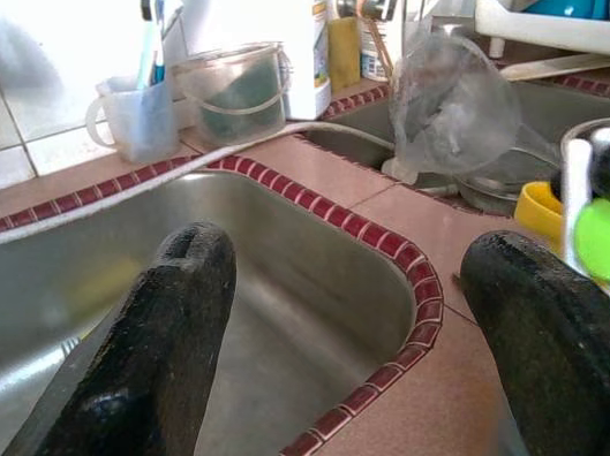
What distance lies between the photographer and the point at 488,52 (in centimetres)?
74.8

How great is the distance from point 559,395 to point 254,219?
416 mm

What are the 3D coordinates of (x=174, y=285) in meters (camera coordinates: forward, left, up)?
(0.076, 0.021, -0.009)

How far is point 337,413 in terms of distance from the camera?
23.1 cm

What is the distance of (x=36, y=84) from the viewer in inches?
17.25

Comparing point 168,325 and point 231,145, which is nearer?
point 168,325

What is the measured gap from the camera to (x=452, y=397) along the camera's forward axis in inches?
9.17

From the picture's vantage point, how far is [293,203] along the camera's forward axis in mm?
417

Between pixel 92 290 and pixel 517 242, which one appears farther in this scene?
pixel 92 290

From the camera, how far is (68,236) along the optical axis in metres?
0.422

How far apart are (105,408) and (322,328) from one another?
40.3cm

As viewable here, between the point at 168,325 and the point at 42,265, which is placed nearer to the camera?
the point at 168,325

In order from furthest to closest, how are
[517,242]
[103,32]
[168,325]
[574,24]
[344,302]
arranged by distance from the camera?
[574,24] > [103,32] > [344,302] > [517,242] > [168,325]

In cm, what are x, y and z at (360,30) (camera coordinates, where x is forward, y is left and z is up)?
(64.1, -7.8, 28.0)

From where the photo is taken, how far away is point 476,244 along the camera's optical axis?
0.101 m

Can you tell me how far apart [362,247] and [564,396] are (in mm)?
298

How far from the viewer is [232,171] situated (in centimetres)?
47.3

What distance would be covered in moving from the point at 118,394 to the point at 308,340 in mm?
411

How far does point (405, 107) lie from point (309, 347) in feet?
1.276

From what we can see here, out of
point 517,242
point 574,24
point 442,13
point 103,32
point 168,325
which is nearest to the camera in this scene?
point 168,325

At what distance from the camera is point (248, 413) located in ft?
1.346

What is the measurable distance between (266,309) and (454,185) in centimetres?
33.3

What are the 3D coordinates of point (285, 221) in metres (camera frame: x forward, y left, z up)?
(0.435, 0.018, 0.006)
